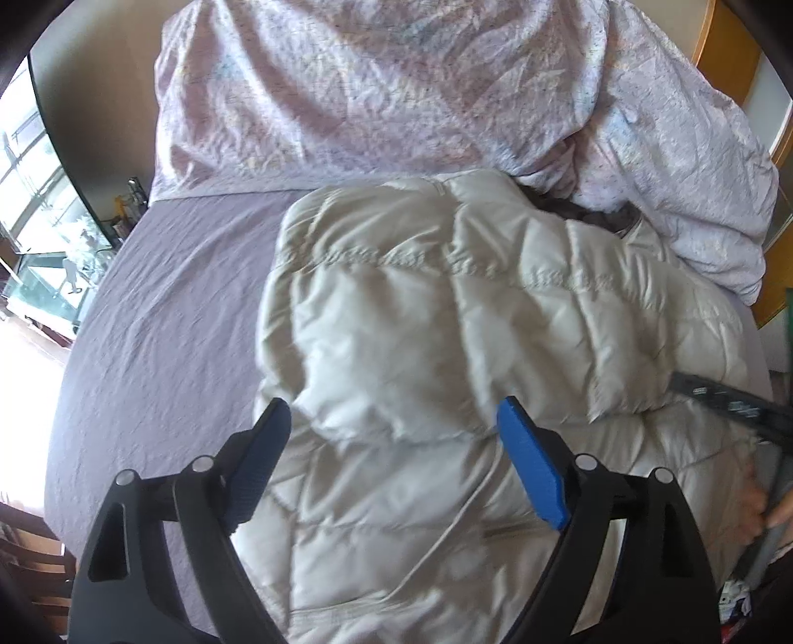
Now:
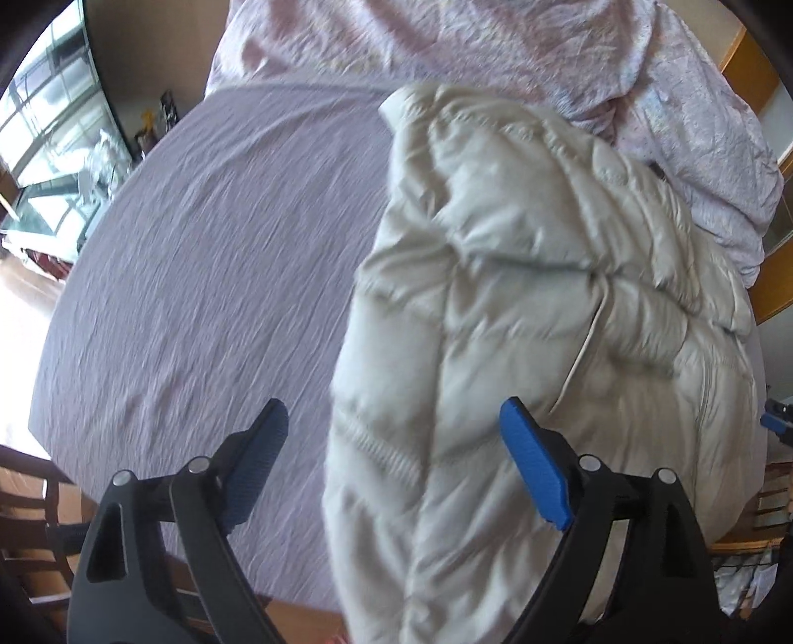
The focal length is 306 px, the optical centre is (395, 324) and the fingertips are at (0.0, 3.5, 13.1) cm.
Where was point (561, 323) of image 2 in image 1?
[418, 514]
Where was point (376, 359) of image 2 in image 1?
[246, 537]
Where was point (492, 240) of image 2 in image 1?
[346, 431]
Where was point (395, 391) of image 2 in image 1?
[259, 564]
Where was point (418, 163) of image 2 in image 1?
[274, 343]
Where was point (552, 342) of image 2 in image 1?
[401, 536]
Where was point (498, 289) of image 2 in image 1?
[361, 471]
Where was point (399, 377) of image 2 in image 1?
[262, 553]
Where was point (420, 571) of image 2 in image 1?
out of view
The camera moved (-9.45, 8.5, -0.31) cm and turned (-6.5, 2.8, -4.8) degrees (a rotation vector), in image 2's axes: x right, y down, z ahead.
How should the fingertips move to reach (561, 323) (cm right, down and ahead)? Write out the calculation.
Match in image 1: (418, 514)
Lens distortion: too large to triangulate
Estimated depth: about 15.0 cm
Right of the camera: about 9.1 cm
Down from the camera: about 0.0 cm
Offset = (right, down, depth) - fingertips = (9.1, 0.0, 15.0) - (0.0, 3.5, 13.1) = (9.1, -3.5, 1.9) cm
Between the fingers? no
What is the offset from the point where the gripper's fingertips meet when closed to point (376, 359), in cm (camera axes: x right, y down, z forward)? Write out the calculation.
Match in image 1: (246, 537)
Lens distortion: too large to triangulate
Estimated depth: about 14.5 cm
Right of the camera = (x - centre x) * depth / focal length = (376 - 395) * 14.5 / 306 = -0.9 cm
Down from the camera = (y - centre y) * depth / focal length = (359 - 324) * 14.5 / 306 = 1.7 cm
Offset = (right, down, depth) - fingertips = (-0.9, 1.7, 14.5) - (0.0, 3.5, 13.1) = (-0.9, -1.8, 1.4) cm
Between the fingers? no
